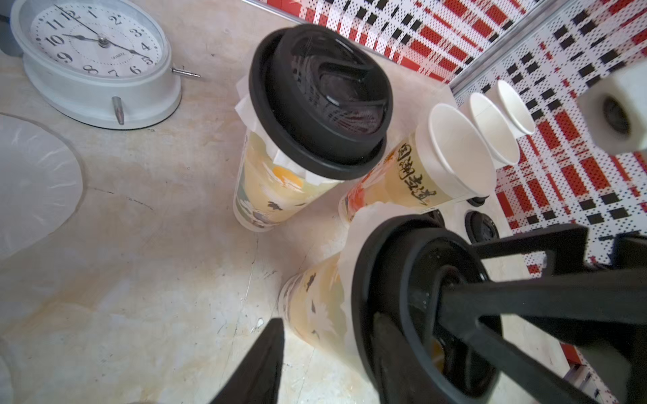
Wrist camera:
How far left/right, up/down and in/out from the fingertips is the black lid near (402, 266)?
right 3.1 centimeters / up 2.3 centimeters / forward 0.9 centimeters
For this frame, decide whether the end effector is aligned with the milk tea cup near (314, 301) to within 1 centimeter. Write 1 for yes and 0 for no.
0
What forward advance puts the fingertips level with the milk tea cup near (314, 301)?
3.6 centimeters
